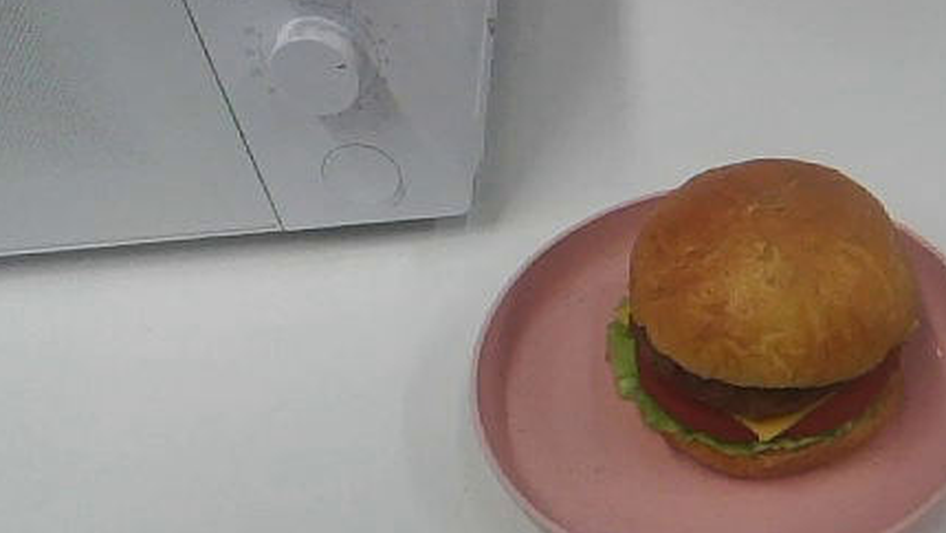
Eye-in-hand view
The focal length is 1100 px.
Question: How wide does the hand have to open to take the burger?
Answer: 0.10 m

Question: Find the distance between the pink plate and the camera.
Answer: 0.42 m

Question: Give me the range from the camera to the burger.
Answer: 0.37 m

